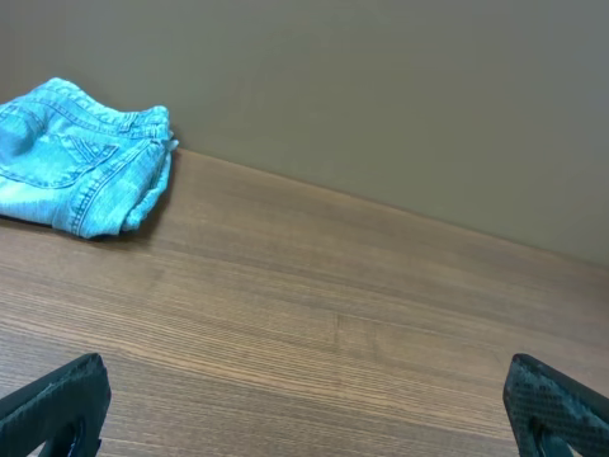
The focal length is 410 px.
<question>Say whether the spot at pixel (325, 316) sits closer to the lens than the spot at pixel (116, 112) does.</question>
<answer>yes</answer>
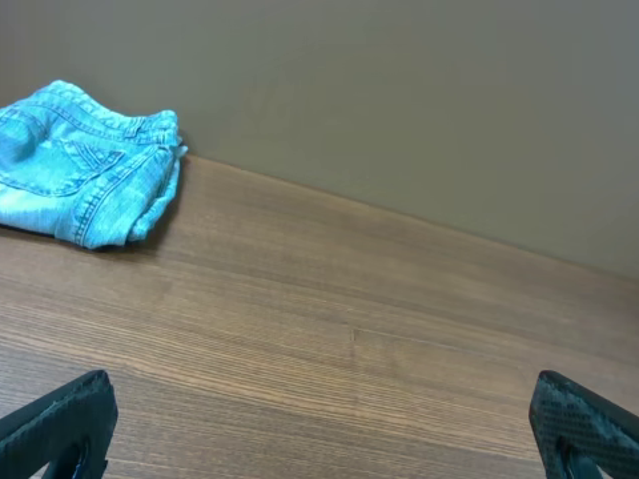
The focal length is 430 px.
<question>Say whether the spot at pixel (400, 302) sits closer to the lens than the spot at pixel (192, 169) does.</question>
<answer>yes</answer>
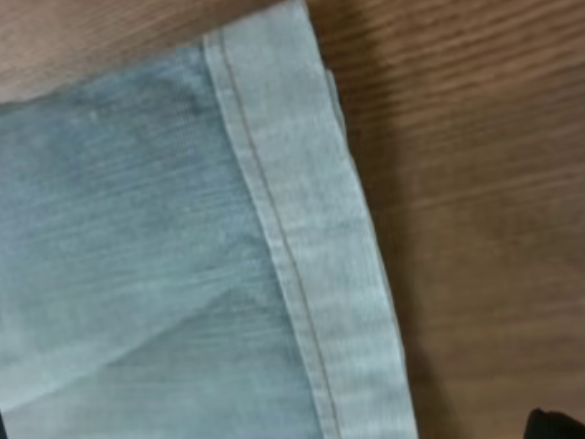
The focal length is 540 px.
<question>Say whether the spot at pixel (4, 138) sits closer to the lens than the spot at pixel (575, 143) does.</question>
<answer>no</answer>
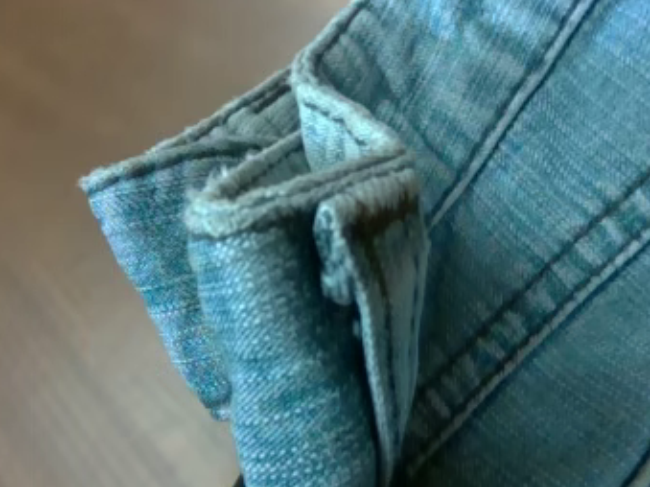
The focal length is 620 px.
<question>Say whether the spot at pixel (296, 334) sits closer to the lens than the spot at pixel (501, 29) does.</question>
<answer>yes</answer>
